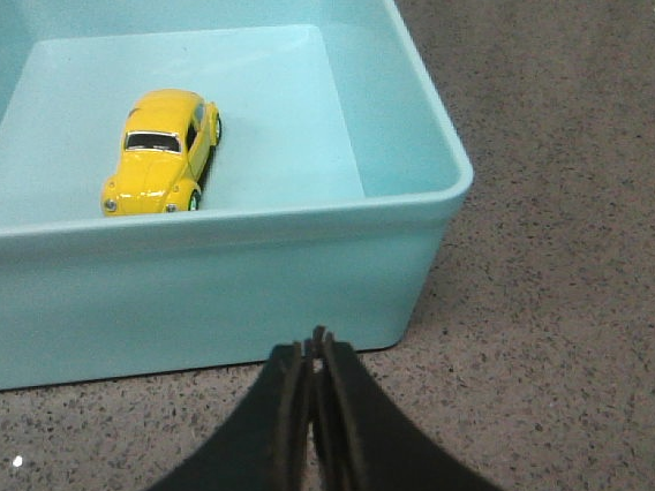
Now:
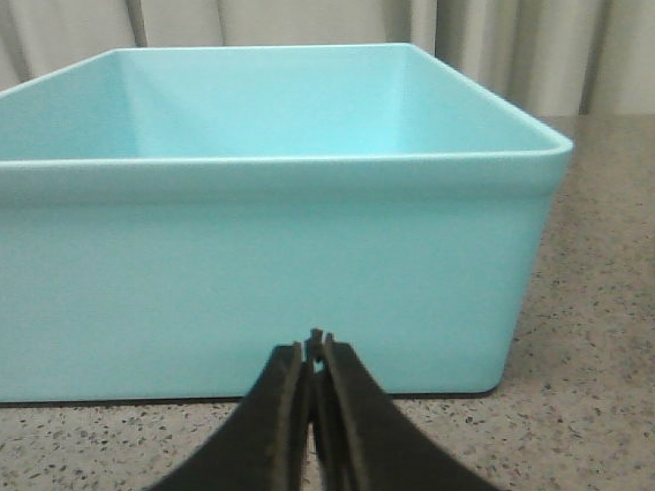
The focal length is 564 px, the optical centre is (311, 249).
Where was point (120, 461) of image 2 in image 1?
[68, 449]
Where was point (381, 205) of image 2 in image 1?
[285, 244]
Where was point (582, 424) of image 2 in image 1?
[469, 373]
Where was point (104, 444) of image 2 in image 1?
[50, 431]
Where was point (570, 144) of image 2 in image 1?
[469, 174]
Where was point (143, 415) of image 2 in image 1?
[82, 396]
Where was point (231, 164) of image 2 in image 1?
[124, 227]
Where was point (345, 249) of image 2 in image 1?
[254, 275]
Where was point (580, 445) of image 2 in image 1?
[464, 395]
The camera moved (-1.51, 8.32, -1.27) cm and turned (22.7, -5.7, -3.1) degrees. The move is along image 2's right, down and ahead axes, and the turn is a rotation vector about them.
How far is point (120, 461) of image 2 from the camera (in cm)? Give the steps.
In image 1: (68, 449)
Lens distortion: small
With the camera's turn undone = (68, 449) rotated by (-22.7, 5.7, 3.1) degrees = (61, 726)
Disparity in y = 726 − 461 = 265 px
Pixels from centre = 726 − 249 = 477 px
Depth = (focal length × move down − pixels from centre × move ahead) ÷ disparity = (564 × 8.32 − 477 × (-1.27)) ÷ 265 = (4692.48 − (-605.79)) ÷ 265 = 5298.27 ÷ 265 = 20.0 cm
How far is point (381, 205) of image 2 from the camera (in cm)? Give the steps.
In image 1: (285, 244)
Lens distortion: small
With the camera's turn undone = (285, 244) rotated by (-22.7, 5.7, 3.1) degrees = (336, 479)
Disparity in y = 479 − 205 = 274 px
Pixels from centre = 479 − 249 = 230 px
Depth = (focal length × move down − pixels from centre × move ahead) ÷ disparity = (564 × 8.32 − 230 × (-1.27)) ÷ 274 = (4692.48 − (-292.1)) ÷ 274 = 4984.58 ÷ 274 = 18.2 cm
